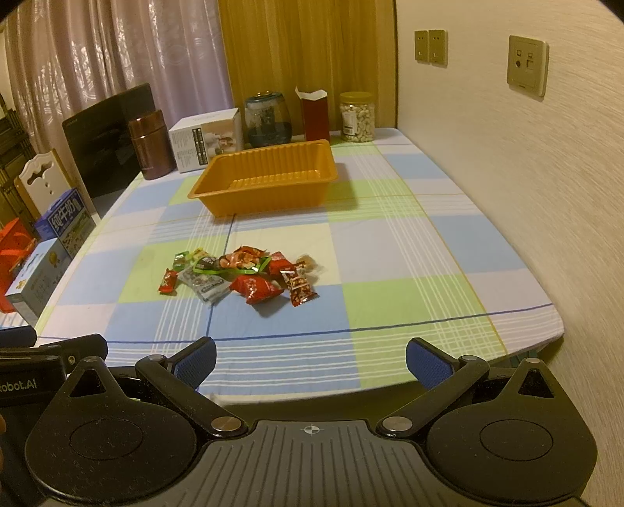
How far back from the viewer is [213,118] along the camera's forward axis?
27.04 inches

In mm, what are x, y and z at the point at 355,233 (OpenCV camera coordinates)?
(70, -57, 464)

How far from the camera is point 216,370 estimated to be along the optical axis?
304 millimetres

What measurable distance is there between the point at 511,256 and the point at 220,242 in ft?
1.595

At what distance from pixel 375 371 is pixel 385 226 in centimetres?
26.4

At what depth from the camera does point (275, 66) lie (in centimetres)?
70.2

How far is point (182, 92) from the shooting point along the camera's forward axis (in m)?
1.375

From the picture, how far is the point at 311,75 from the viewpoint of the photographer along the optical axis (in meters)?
0.730

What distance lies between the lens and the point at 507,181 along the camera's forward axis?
1.284ft

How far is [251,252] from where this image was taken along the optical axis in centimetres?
42.9

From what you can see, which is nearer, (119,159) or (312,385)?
(312,385)

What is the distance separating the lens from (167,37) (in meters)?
1.117

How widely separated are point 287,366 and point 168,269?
275 millimetres

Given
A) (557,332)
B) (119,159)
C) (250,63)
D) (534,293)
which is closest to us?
(557,332)

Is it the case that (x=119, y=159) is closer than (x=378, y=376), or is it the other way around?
(x=378, y=376)

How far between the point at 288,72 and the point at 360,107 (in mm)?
246

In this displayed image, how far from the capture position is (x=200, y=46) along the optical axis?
3.918 ft

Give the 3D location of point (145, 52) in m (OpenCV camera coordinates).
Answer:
(-0.982, -1.280, 1.157)

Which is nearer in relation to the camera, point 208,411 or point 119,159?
point 208,411

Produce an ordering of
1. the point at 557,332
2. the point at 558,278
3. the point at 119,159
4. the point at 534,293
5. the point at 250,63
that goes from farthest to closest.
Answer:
the point at 119,159, the point at 250,63, the point at 534,293, the point at 558,278, the point at 557,332

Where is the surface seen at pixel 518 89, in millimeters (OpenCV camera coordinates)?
(311, -270, 293)

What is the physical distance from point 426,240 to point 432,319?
156mm

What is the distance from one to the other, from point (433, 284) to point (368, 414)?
0.616ft
